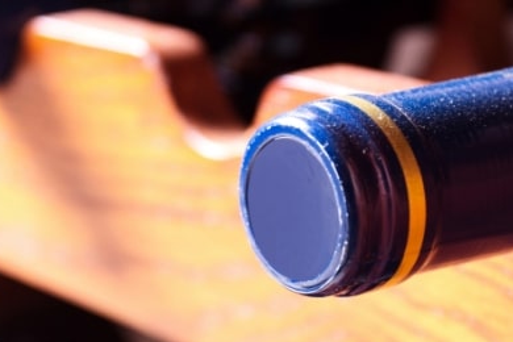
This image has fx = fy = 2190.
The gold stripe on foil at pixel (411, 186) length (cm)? approximately 2.6 cm
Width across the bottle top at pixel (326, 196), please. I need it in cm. approximately 2.9 cm
